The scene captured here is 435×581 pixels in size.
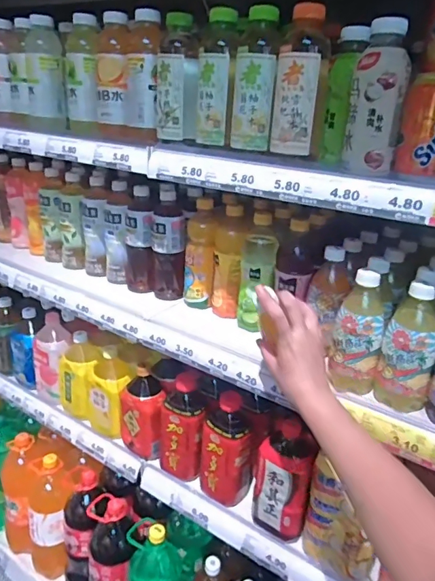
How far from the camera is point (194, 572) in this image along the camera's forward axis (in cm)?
95.4

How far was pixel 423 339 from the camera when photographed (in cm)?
54.2

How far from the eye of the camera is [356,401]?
59.7 cm

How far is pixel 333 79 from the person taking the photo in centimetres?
54.2

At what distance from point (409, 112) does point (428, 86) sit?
3.1 cm

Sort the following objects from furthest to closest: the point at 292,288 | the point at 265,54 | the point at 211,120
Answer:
the point at 292,288
the point at 211,120
the point at 265,54

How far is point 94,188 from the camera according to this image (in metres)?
0.917

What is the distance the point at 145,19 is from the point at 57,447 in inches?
39.18

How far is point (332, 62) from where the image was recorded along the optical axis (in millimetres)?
535

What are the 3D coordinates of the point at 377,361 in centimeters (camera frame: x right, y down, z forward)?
(21.7, 9.6, 59.7)

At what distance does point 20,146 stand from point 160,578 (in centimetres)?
87.6

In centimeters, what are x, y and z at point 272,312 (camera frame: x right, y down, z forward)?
(6.6, 2.6, 52.5)

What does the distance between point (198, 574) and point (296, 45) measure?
991 mm

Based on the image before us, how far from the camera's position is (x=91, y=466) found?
1103 millimetres

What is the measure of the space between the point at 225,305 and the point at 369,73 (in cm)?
44.3

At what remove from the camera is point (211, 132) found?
0.622 meters

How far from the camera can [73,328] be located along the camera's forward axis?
3.294ft

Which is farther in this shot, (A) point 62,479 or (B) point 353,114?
(A) point 62,479

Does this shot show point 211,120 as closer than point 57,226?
Yes

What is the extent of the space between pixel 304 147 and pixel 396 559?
44.7 cm

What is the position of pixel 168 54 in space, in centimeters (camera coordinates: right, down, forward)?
(-7.0, -34.2, 62.7)

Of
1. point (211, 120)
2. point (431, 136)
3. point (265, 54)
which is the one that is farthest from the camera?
point (211, 120)

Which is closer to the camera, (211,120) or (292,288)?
(211,120)
